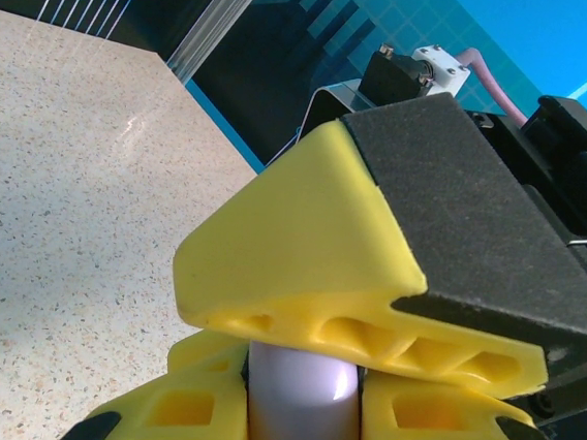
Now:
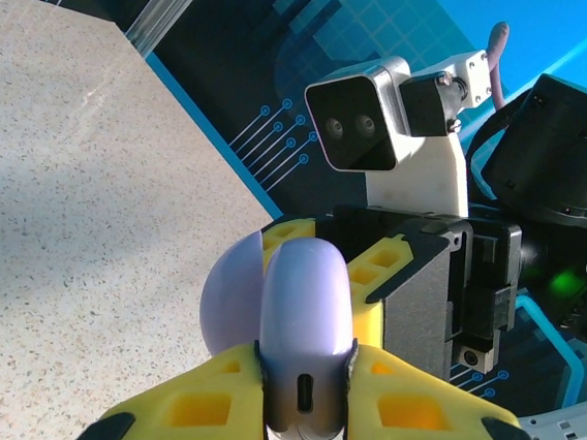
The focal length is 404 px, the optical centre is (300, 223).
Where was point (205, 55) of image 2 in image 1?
[241, 80]
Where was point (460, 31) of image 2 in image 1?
[497, 46]
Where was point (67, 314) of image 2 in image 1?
[119, 331]
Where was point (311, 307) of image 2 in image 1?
moved
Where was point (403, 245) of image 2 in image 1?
moved
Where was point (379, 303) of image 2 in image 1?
moved
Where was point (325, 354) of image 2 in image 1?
moved
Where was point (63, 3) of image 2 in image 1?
[111, 37]
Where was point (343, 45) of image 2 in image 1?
hidden
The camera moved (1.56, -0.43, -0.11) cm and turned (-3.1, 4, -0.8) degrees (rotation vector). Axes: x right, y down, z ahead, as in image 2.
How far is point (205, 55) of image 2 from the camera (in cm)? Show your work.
Same point in image 1: (241, 80)
Lens distortion: small
With the camera's turn undone = (241, 80) rotated by (3.1, -4, 0.8) degrees = (213, 52)
Parallax in x = 213 - 205 = 8 px, too small to triangulate
Estimated depth ≈ 72.5 cm
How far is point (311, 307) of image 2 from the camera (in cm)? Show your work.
Same point in image 1: it moved, so can't triangulate
Estimated depth ≈ 8.3 cm
